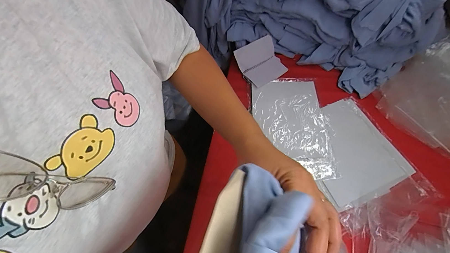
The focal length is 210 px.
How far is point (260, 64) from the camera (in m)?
0.671
